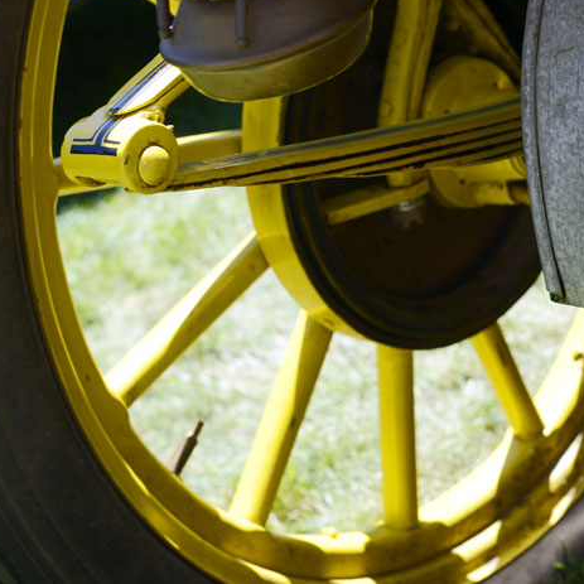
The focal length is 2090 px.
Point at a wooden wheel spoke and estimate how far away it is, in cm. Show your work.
Location: (280, 420)
Edges: (247, 519), (317, 322)
Span in the image = √((317 - 247)² + (519 - 322)²) = 209 px
Real span ≈ 19.4 cm
Distance = focal length · real span / span in the image = 2090 · 19.4 / 209 = 194.0 cm
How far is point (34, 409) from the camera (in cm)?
155.0
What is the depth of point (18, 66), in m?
1.558
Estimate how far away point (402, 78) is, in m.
1.814
